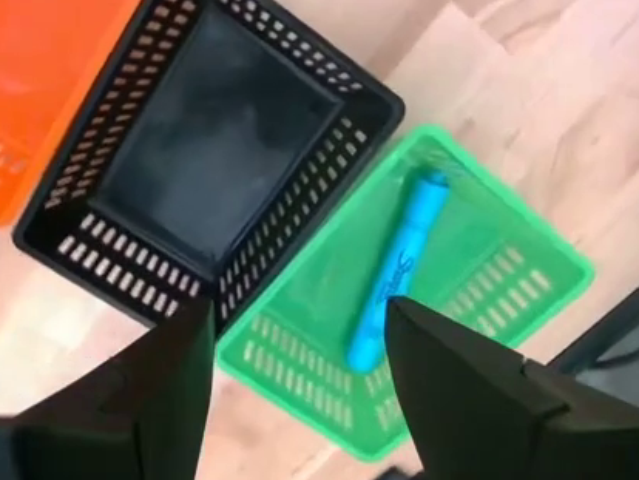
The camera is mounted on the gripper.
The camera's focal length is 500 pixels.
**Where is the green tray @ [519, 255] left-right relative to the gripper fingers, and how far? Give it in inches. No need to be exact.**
5 inches right

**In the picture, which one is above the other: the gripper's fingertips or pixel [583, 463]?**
the gripper's fingertips

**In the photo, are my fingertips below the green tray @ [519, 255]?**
yes

